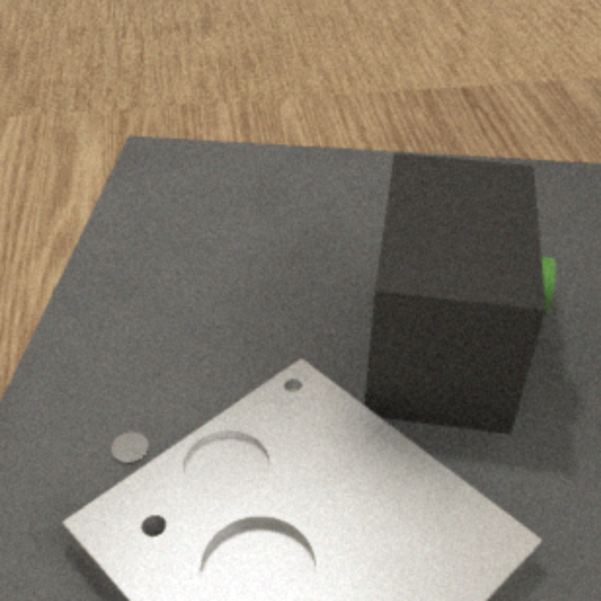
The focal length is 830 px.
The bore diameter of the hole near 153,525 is 1.1 cm.
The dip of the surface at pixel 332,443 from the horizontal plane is 0°.
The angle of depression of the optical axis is 42°.
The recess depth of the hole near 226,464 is 0.5 cm.
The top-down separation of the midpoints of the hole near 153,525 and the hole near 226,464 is 4.4 cm.
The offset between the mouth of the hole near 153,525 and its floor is 1.3 cm.
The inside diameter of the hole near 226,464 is 4.0 cm.
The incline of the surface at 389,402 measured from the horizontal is 90°.
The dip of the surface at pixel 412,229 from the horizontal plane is 0°.
